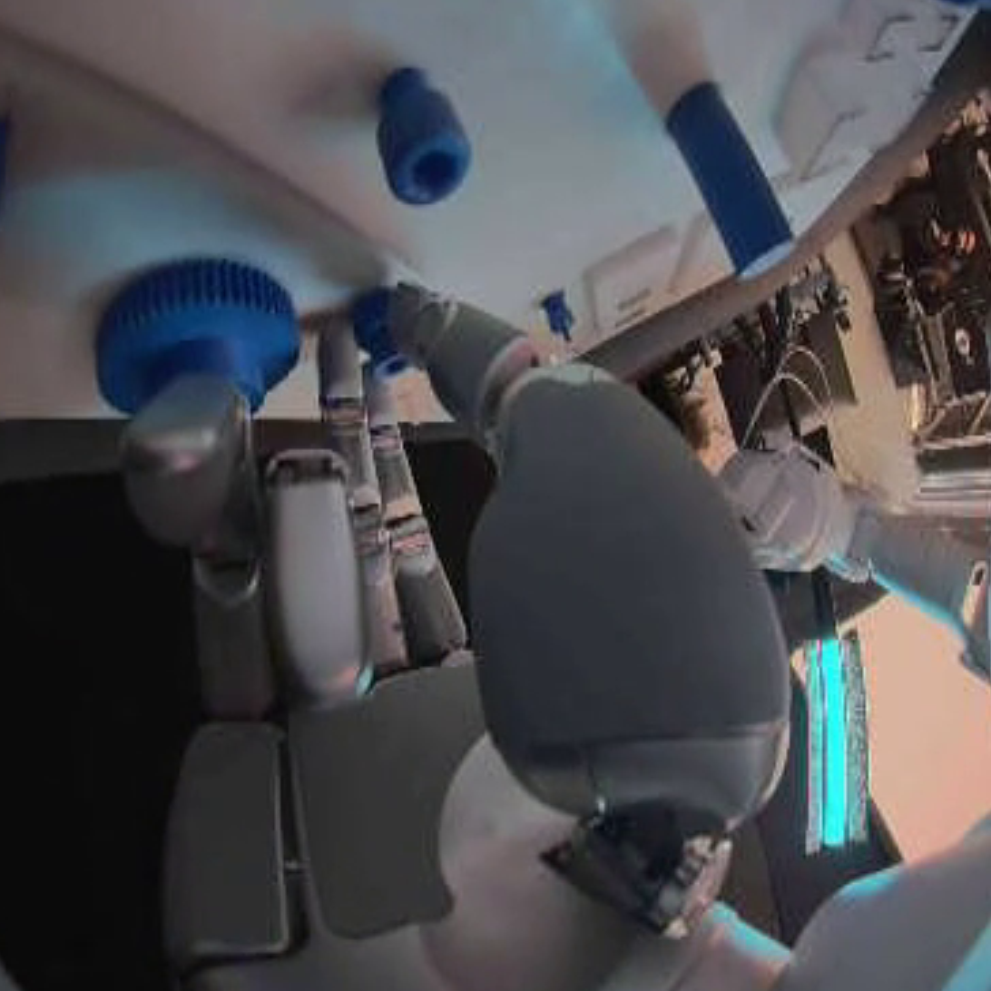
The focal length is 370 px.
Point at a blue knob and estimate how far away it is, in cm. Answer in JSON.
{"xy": [420, 134], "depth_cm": 4.9}
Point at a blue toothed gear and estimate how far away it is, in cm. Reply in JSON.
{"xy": [200, 330], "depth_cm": 7.7}
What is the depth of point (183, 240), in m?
0.06
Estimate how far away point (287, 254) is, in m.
0.09
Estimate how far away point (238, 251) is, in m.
0.08
